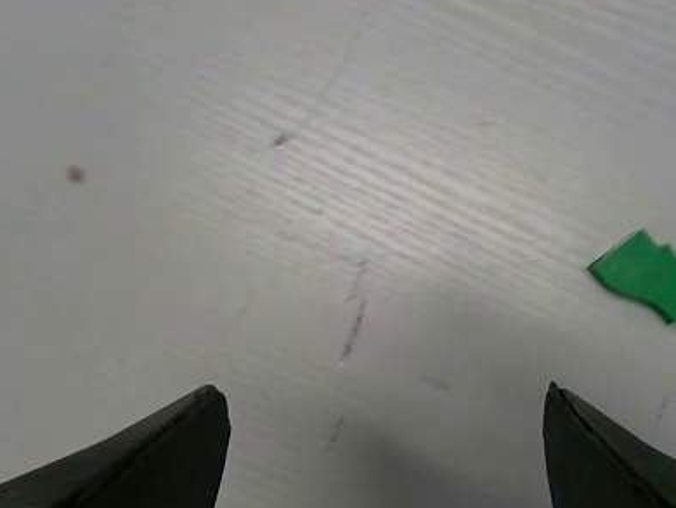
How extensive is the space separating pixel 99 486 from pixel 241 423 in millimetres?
147

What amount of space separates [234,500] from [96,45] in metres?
0.165

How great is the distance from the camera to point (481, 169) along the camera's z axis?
22.7 centimetres

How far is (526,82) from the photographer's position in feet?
0.740

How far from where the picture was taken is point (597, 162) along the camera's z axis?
0.722 feet

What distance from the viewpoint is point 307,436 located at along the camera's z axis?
0.232m

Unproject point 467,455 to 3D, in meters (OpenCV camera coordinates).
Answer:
(0.044, 0.068, 0.222)

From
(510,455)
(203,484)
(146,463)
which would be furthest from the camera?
(510,455)

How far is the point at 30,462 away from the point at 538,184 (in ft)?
0.669

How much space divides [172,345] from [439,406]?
0.095 metres

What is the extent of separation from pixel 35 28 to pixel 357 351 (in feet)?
0.522

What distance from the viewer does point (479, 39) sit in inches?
9.01

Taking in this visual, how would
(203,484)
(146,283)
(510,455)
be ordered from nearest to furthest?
(203,484), (510,455), (146,283)

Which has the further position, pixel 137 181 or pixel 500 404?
pixel 137 181

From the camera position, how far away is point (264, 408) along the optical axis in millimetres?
235

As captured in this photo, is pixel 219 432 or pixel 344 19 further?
pixel 344 19

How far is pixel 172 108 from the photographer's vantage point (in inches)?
9.71

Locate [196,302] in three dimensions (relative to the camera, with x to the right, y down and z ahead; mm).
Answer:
(-49, 17, 242)

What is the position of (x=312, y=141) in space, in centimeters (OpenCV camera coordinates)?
(-0.8, -3.8, 23.7)

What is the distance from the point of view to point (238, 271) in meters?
0.239

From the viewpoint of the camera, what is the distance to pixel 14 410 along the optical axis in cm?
25.2

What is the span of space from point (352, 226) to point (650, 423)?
0.394ft
